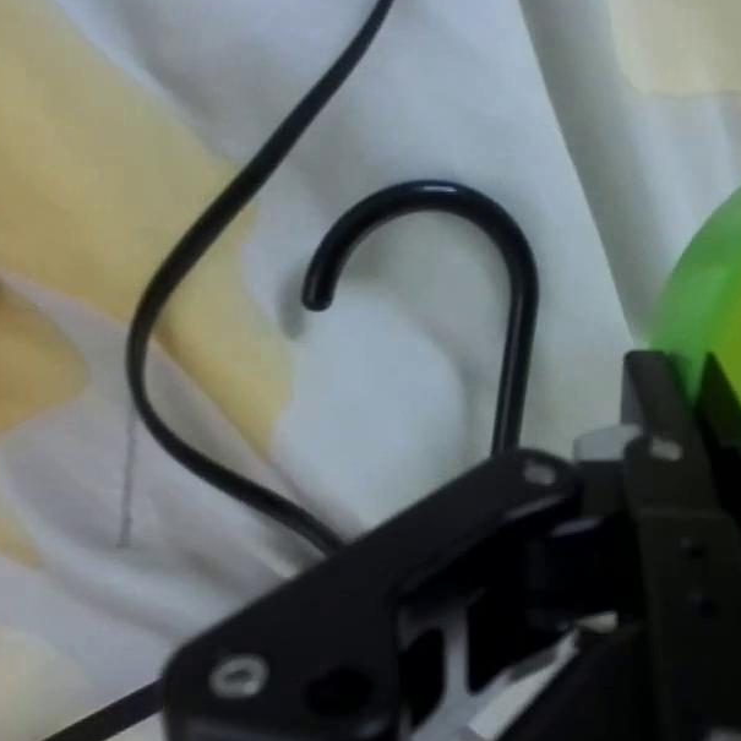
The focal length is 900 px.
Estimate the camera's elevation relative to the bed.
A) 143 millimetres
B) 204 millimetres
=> B) 204 millimetres
